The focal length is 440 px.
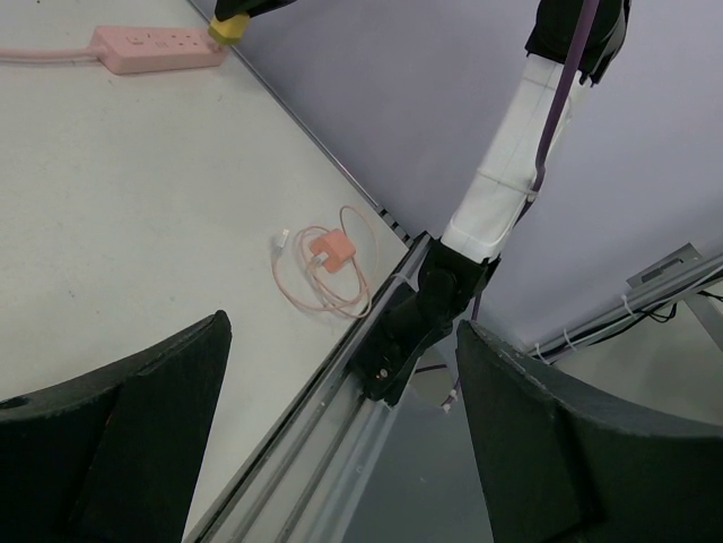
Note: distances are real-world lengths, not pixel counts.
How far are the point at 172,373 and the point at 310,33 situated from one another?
2.446 feet

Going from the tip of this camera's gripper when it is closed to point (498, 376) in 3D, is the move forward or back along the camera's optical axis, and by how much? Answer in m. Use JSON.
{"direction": "back", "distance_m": 0.047}

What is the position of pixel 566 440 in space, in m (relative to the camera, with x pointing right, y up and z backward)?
(0.033, -0.026, -0.069)

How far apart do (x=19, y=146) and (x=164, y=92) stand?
0.205 m

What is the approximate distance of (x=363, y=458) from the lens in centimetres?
41.8

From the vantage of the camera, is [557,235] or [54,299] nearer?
[54,299]

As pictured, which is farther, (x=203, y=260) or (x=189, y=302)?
(x=203, y=260)

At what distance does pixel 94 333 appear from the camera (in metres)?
0.318

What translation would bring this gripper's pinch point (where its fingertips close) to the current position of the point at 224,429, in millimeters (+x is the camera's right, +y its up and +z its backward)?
(-100, -103, -195)

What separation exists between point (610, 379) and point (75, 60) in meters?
1.002

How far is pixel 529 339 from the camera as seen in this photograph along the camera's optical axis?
0.812 meters

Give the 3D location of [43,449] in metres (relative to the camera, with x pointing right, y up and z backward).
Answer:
(-0.046, -0.025, -0.063)

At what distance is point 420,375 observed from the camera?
1.807ft

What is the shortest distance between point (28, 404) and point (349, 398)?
1.298 feet

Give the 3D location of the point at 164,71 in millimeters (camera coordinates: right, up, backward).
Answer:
(-244, 252, -546)

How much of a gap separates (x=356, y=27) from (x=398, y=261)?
1.229 feet

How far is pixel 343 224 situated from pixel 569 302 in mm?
421

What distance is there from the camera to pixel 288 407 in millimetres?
401

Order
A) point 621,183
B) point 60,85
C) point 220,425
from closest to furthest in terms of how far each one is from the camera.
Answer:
point 220,425
point 60,85
point 621,183

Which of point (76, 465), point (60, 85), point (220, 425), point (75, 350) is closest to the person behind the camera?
point (76, 465)

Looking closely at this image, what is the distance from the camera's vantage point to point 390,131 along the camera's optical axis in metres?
0.743

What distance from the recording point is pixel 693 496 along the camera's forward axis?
4.8cm

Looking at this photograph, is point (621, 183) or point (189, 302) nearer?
point (189, 302)

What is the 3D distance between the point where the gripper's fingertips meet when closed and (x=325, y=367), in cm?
32.4

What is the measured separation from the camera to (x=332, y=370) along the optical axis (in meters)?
0.455

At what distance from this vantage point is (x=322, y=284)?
518 millimetres

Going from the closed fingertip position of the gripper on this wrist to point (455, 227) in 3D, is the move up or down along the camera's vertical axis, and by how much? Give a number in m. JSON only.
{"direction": "up", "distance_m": 0.064}
